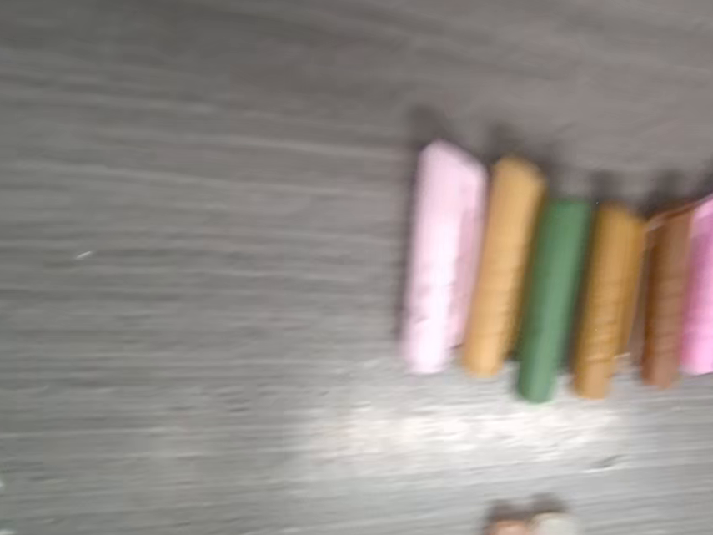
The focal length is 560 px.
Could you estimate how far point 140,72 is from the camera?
0.473 feet

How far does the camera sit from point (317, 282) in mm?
161

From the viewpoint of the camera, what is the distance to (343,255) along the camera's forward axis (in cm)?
15.8

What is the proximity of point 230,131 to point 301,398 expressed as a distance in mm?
71

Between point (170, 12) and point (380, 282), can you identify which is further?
point (380, 282)

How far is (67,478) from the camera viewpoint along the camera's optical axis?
0.579 feet

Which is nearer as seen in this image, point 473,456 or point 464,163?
point 464,163

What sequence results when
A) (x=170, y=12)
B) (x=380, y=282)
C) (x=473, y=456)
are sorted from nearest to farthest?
(x=170, y=12)
(x=380, y=282)
(x=473, y=456)

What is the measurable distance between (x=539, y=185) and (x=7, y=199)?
0.123m

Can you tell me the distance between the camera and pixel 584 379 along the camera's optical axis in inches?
6.30

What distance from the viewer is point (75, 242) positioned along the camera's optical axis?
156 millimetres

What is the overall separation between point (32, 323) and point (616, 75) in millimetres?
159

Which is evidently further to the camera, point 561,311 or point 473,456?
point 473,456

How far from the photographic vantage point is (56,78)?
0.145 metres

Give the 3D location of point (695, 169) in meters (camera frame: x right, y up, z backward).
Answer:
(0.103, 0.029, -0.152)

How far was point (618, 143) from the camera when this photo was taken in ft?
0.491

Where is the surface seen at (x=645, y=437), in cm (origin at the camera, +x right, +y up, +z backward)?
(10.5, -5.8, -18.3)

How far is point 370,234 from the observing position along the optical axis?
6.16 inches

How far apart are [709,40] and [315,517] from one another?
0.180m

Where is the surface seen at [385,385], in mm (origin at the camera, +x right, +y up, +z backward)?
(10, -33, -171)

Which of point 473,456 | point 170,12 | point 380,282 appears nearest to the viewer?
point 170,12

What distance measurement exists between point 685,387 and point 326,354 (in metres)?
0.126

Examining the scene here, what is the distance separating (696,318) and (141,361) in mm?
161
